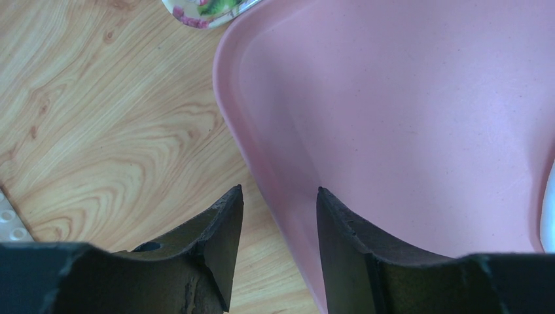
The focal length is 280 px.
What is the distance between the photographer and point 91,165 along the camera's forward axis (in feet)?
0.63

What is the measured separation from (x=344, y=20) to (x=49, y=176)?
0.23 meters

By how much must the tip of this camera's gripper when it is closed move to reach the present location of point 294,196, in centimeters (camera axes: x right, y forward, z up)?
(0.8, 0.6, -0.3)

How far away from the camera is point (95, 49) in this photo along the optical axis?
0.548ft

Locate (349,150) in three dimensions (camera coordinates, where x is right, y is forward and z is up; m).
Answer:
(0.034, 0.142, 0.005)

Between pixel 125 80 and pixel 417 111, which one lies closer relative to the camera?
pixel 417 111

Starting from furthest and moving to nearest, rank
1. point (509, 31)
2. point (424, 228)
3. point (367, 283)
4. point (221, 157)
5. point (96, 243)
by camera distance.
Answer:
point (96, 243)
point (221, 157)
point (424, 228)
point (509, 31)
point (367, 283)

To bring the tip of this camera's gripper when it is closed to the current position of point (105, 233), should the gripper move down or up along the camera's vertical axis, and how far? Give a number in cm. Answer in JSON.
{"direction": "down", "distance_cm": 3.7}

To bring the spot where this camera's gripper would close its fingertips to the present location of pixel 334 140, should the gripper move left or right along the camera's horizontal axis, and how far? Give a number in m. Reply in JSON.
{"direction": "right", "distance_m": 0.028}

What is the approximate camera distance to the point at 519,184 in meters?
0.13

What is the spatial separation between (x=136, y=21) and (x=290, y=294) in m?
0.18

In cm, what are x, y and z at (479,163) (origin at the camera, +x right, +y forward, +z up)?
(9.0, 12.8, -0.2)

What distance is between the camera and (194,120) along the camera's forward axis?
163mm

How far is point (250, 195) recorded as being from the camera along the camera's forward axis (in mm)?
166

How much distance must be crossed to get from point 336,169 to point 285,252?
63 millimetres

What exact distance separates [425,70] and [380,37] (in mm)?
25

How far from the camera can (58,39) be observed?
0.17 metres

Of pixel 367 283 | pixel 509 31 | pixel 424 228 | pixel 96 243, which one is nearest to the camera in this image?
pixel 367 283

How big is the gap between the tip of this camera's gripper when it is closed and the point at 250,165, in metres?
0.02

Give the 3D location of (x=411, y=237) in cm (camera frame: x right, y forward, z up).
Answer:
(6.7, 14.5, -4.0)

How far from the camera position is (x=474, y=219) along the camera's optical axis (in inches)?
5.33

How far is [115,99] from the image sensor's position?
6.80 inches

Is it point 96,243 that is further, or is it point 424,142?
point 96,243

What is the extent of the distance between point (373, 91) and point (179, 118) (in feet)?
0.35

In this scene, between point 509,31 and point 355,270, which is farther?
point 509,31

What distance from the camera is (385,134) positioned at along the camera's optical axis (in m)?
0.14

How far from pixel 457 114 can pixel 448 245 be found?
6.6 centimetres
